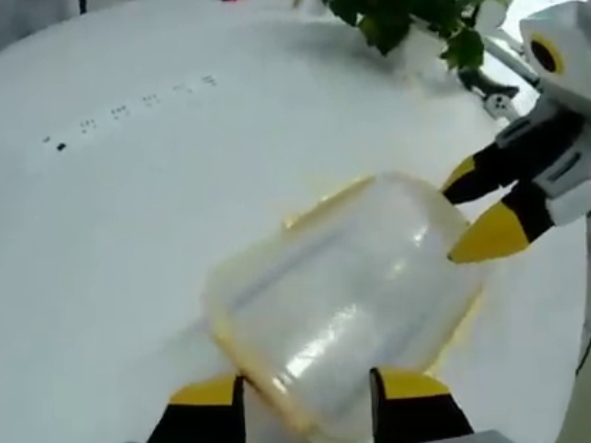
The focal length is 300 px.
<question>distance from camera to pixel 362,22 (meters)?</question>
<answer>~0.469 m.</answer>
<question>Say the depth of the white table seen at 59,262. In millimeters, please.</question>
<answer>~182 mm.</answer>
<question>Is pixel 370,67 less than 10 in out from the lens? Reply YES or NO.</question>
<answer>NO.</answer>
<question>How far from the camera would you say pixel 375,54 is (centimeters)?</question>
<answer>~56.2 cm.</answer>
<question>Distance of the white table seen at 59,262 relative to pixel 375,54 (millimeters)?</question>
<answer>~647 mm.</answer>
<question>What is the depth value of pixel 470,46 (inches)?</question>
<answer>~16.6 in.</answer>
